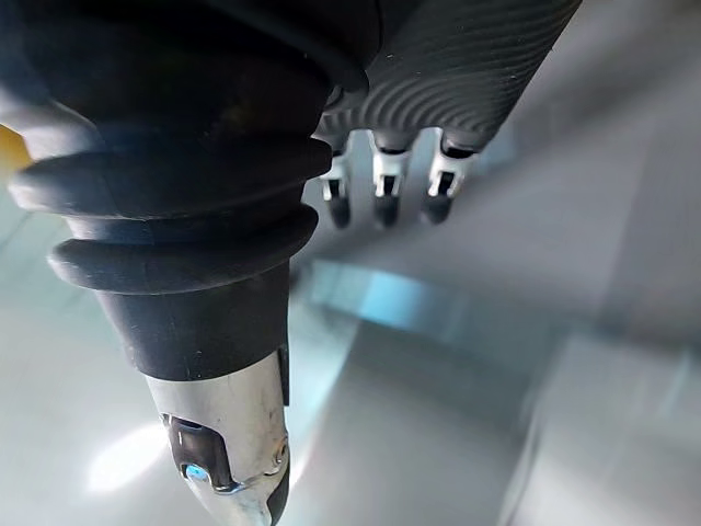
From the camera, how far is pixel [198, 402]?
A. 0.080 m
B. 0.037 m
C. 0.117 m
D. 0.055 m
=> A
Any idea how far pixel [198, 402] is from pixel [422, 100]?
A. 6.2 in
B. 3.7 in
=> B
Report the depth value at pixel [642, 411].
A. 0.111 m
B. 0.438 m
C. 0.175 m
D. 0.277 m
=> C
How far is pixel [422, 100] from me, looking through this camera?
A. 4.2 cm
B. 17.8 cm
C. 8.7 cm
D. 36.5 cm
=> C
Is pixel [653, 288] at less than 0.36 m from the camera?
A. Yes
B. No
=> A
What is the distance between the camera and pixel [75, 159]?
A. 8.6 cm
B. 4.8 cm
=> B
